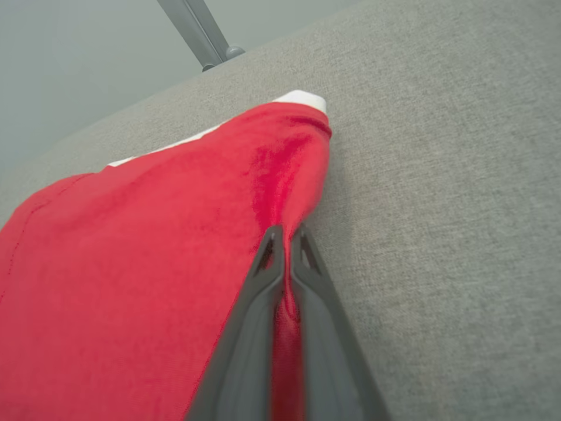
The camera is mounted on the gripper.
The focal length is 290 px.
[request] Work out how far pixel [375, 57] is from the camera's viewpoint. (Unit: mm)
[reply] roughly 198 mm
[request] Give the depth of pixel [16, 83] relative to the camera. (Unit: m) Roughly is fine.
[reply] roughly 0.61 m
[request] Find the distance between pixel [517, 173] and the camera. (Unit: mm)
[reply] roughly 124 mm
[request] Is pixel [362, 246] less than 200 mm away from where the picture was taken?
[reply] yes
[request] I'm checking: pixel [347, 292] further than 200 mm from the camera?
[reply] no
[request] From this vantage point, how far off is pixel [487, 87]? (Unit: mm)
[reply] roughly 152 mm
